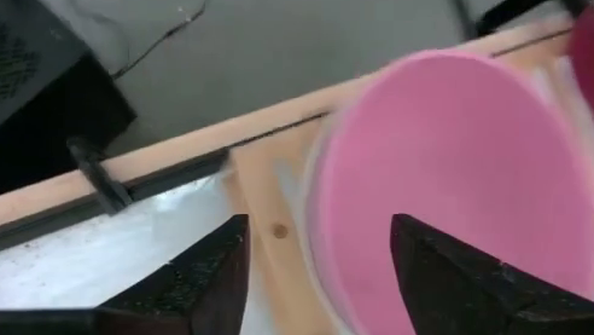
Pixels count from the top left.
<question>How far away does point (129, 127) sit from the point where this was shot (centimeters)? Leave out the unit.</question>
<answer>113.2</answer>
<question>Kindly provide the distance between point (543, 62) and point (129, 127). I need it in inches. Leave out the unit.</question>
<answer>42.5</answer>
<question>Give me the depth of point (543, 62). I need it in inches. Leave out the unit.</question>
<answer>11.4</answer>
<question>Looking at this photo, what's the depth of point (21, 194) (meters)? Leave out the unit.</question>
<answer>0.331</answer>
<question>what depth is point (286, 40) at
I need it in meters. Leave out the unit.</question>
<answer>1.285</answer>
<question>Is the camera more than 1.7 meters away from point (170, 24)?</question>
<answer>no</answer>
